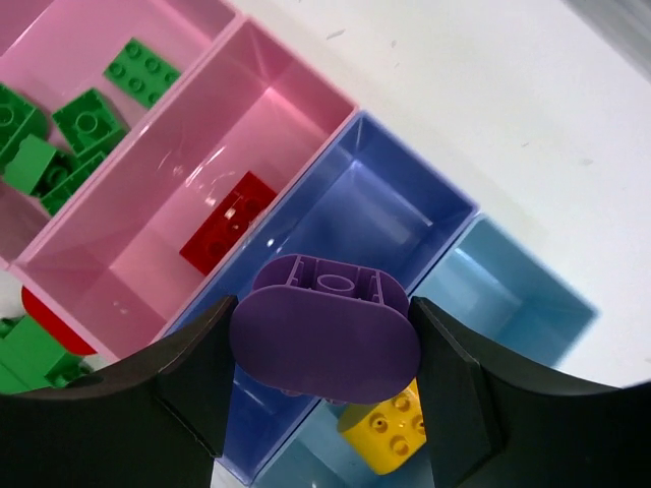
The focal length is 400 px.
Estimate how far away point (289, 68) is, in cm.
21.1
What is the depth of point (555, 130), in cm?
26.5
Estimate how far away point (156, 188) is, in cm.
23.4
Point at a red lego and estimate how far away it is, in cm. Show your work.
Pixel: (227, 224)
Edges: (192, 263), (263, 182)
Size in the image = √((263 - 192)² + (263 - 182)²) = 108 px
Actual size ≈ 6.2 cm
Distance from the camera = focal length · actual size / size in the image = 400 · 6.2 / 108 = 23.0 cm
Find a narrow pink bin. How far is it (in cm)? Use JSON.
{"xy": [251, 111], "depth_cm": 26.0}
